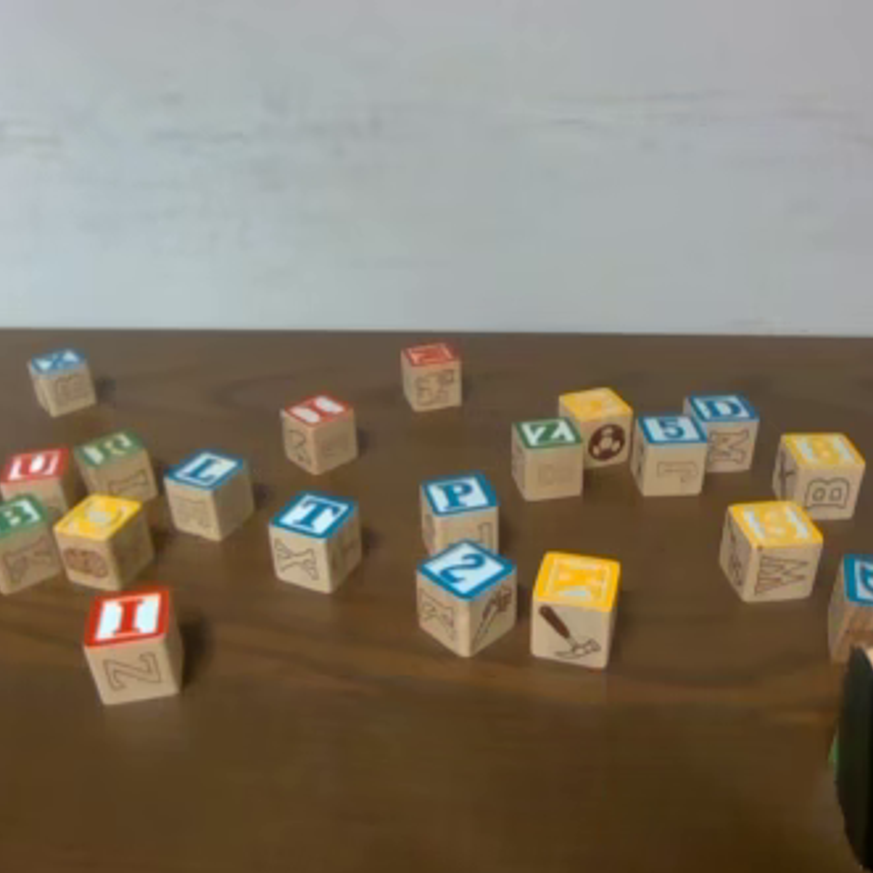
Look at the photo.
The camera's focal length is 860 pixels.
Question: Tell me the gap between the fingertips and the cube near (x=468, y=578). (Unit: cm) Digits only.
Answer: 24.1

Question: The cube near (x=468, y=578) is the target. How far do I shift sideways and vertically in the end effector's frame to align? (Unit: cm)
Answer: right by 2.4, down by 10.6

